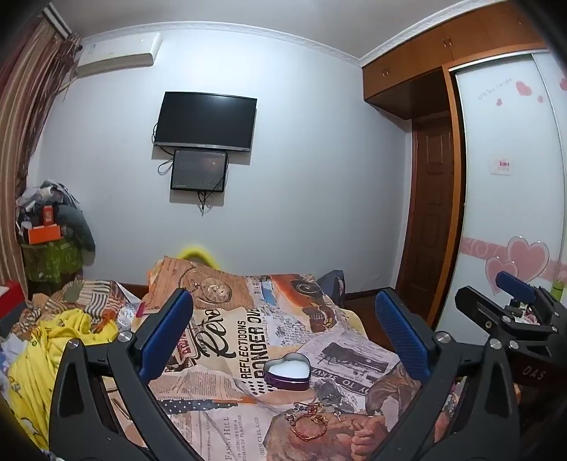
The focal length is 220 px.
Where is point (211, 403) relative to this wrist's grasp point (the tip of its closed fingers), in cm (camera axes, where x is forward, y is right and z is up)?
(12.4, -11.8, -24.8)

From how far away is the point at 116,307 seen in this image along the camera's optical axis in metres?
0.75

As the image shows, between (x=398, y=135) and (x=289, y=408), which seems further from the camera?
(x=398, y=135)

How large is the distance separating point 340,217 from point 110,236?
195.2 centimetres

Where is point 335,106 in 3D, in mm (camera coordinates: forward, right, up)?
(1734, 472, 1113)

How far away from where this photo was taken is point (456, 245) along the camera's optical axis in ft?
3.29

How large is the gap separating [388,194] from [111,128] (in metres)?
2.63

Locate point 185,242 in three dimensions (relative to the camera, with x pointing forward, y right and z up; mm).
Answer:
(1515, -741, -100)

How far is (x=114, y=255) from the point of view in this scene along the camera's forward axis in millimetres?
1327

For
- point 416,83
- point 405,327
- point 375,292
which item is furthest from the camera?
point 375,292

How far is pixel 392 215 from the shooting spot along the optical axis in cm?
212.4

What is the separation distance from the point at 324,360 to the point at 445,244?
1830mm

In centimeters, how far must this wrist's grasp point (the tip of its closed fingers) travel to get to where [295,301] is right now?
80.5

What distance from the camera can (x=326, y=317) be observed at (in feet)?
2.32

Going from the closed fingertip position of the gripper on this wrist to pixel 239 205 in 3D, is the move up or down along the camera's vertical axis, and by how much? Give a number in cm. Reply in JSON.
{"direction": "up", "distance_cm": 20.9}

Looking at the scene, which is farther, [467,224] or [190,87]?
[190,87]

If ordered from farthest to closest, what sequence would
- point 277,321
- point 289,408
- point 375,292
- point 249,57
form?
point 375,292
point 249,57
point 277,321
point 289,408

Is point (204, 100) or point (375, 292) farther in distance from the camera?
point (375, 292)

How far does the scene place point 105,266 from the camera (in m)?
1.30

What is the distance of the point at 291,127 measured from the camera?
1.64 m

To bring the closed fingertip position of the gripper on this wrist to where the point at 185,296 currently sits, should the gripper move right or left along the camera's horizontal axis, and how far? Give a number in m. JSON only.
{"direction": "left", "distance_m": 0.053}

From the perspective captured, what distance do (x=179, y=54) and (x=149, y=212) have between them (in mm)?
1348

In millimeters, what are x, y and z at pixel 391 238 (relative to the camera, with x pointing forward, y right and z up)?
(2168, 1160, -106)

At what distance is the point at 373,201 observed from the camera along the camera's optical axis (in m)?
2.01

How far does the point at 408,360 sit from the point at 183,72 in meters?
1.98

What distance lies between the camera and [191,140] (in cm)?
135.1

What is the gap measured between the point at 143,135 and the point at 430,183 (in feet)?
8.48
